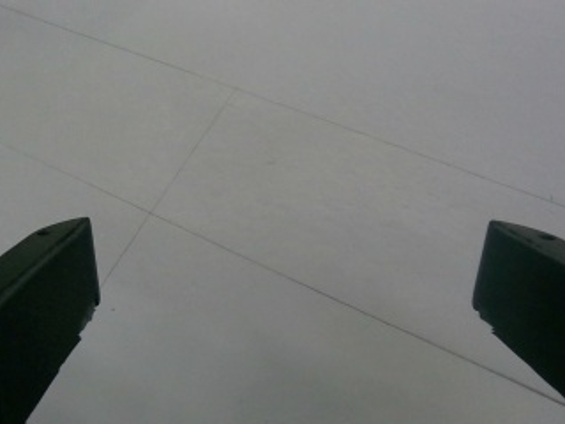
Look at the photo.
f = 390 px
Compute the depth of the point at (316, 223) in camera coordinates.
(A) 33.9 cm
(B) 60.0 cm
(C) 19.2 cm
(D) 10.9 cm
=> C
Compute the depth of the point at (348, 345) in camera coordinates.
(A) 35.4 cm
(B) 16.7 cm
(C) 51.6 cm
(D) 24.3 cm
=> B
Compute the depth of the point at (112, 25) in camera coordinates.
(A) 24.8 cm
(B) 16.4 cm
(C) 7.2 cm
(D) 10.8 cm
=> A
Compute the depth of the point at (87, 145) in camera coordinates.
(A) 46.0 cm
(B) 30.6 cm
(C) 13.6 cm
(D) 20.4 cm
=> D
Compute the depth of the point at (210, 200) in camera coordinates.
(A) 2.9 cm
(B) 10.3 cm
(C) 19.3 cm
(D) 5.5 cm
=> C
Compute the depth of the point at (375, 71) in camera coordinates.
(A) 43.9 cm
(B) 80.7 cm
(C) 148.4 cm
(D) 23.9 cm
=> D
